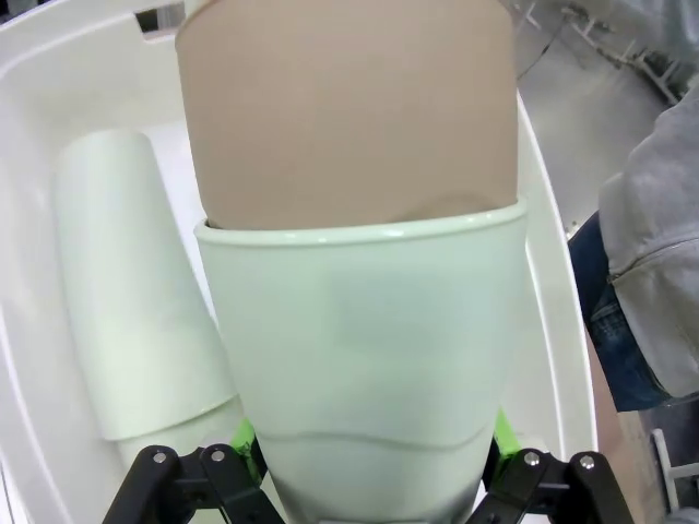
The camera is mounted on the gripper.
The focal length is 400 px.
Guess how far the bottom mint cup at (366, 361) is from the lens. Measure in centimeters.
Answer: 7.0 centimeters
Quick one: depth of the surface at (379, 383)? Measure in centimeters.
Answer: 7.2 centimeters
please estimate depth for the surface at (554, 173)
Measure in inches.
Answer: 73.6 inches
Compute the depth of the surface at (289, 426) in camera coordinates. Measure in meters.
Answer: 0.081 meters
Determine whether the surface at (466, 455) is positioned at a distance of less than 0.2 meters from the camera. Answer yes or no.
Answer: yes
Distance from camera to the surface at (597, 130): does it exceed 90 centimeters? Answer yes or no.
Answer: yes
